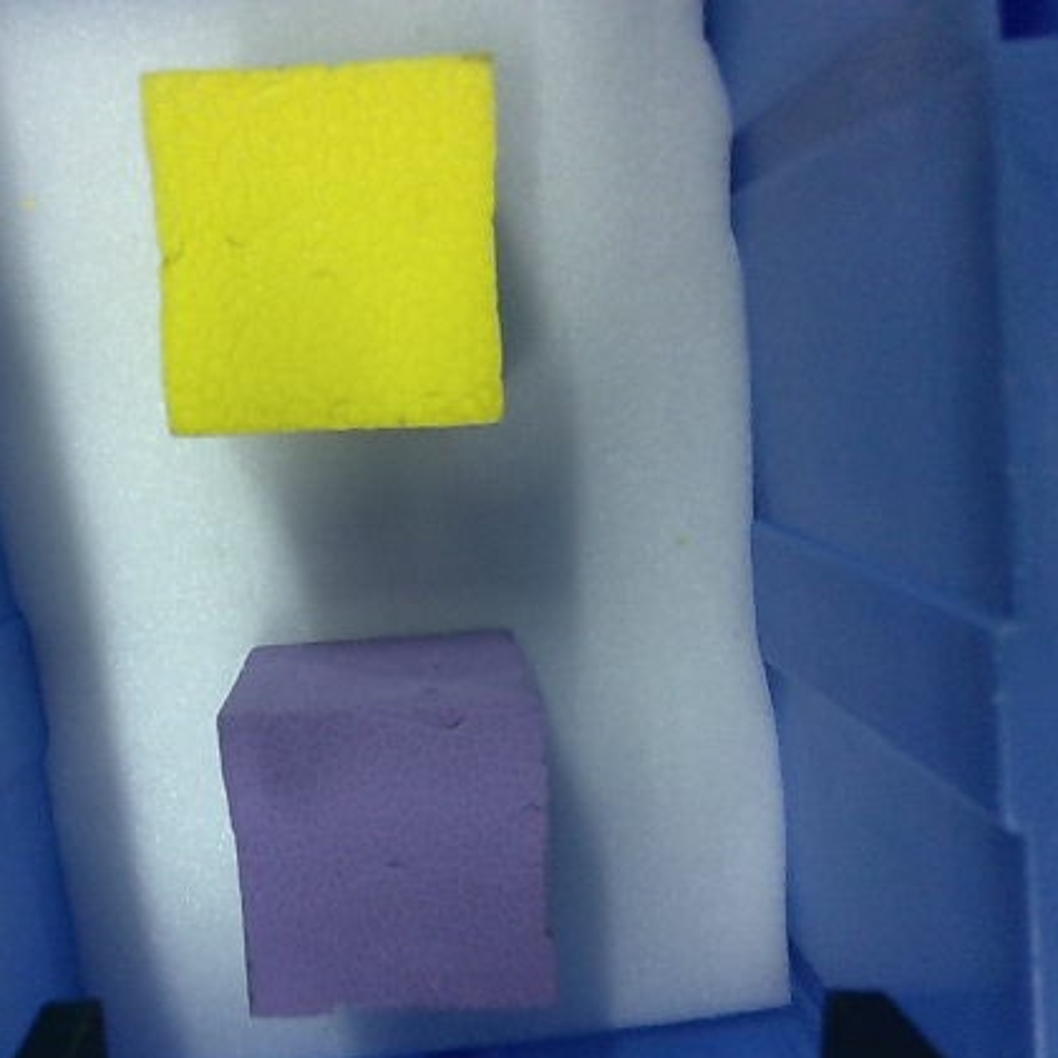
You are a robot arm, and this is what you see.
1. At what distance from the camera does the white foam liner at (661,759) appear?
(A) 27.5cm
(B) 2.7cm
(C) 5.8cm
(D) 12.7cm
(A) 27.5cm
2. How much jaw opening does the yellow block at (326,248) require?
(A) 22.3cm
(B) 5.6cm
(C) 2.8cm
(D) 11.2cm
(B) 5.6cm
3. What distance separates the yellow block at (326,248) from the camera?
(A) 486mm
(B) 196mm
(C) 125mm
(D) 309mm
(B) 196mm
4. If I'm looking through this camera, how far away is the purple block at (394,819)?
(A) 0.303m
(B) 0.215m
(B) 0.215m
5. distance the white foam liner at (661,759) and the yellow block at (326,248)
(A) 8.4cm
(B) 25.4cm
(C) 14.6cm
(C) 14.6cm
